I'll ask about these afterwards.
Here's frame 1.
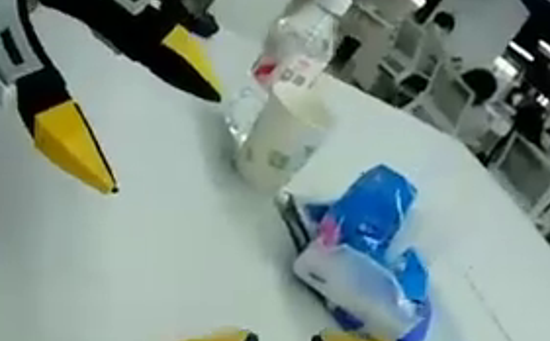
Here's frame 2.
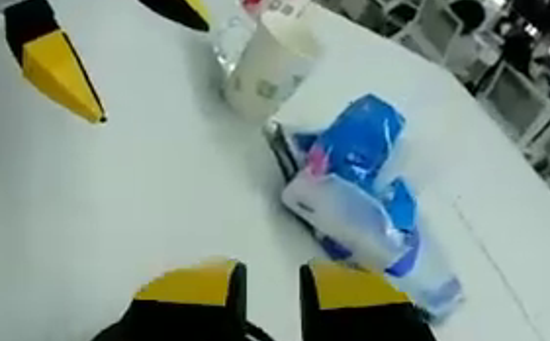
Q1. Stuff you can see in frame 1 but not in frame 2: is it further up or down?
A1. Up

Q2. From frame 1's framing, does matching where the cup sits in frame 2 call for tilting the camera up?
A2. No

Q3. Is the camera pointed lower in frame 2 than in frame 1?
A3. Yes

